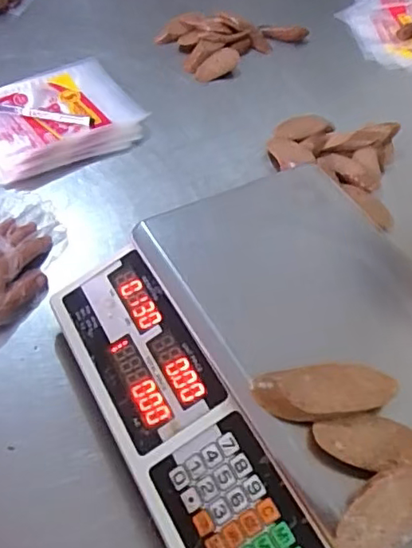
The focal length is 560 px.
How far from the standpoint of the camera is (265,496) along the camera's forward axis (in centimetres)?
44.4

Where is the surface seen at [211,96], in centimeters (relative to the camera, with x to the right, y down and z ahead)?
(0.9, -27.1, 82.6)

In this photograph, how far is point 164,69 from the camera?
0.846 meters

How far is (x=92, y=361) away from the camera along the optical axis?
510mm

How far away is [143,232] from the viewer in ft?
1.741

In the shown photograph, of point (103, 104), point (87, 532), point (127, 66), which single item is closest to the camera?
point (87, 532)

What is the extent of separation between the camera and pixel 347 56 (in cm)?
97.6

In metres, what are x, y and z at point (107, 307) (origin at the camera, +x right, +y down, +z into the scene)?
(-0.094, 0.030, 0.527)

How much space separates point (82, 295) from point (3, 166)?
0.236m

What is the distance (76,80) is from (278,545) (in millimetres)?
619

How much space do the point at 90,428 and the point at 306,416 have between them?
0.655ft

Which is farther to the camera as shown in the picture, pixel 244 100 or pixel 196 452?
pixel 244 100

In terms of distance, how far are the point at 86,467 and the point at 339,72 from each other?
2.444 feet

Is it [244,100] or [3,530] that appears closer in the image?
[3,530]

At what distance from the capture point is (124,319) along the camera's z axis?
1.704 ft

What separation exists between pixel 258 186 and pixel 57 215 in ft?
0.794

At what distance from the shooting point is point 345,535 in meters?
0.389

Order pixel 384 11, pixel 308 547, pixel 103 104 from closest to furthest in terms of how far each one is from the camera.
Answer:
pixel 308 547 < pixel 103 104 < pixel 384 11

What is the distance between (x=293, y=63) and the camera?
0.928 m

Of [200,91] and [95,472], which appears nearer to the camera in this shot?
[95,472]

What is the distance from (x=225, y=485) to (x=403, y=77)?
0.791m

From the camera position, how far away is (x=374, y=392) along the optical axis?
0.448 metres

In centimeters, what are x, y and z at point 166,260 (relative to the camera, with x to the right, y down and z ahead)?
(-3.7, -1.3, 51.9)
